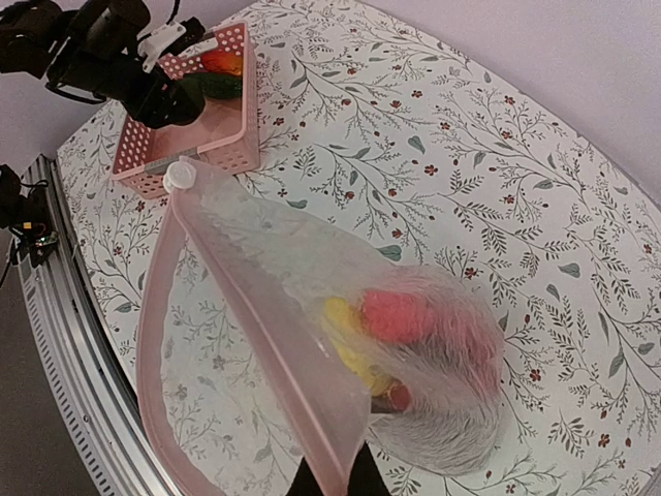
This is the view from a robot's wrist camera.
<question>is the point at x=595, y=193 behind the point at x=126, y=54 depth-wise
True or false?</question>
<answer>True</answer>
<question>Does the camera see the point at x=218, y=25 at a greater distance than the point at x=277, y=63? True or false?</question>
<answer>True</answer>
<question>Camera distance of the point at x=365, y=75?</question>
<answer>Approximately 517mm.</answer>
